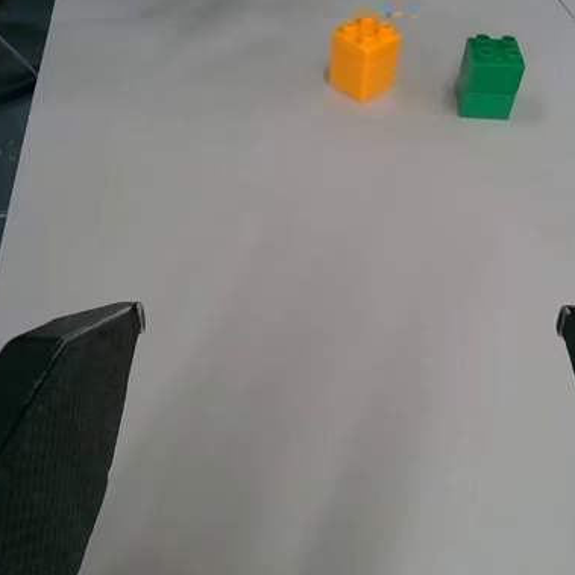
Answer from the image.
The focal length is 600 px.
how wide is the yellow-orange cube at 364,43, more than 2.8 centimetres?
yes
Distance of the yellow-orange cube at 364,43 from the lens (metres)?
0.353 metres.
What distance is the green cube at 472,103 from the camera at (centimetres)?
I'd estimate 36.3 centimetres.
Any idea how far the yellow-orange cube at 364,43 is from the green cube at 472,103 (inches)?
Estimated: 2.9 inches.
